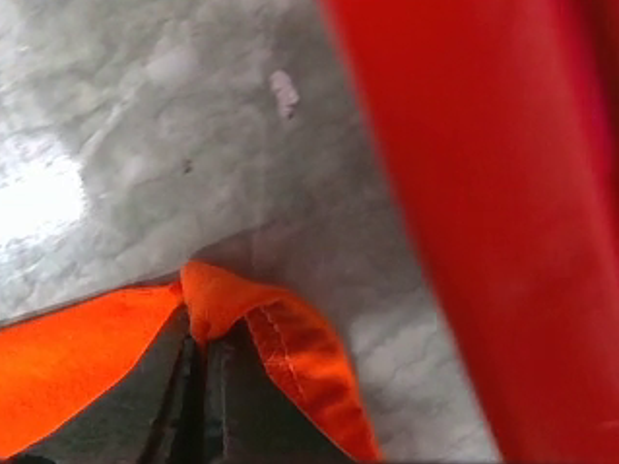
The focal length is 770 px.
### i need the depth for point 295,70
Answer in cm.
12.9

### distance from camera to point 319,16? Answer in cm.
12.5

### Estimate the camera's range to point 86,334. Answer in cm.
14.5

### What's the range from the camera to point 88,162? Answer in cm.
13.2

### Along the viewing direction, how far away is point 356,416? Answer in cm.
16.1

### Work out which of point 408,393 and point 280,51 is closer to the camera.
point 280,51

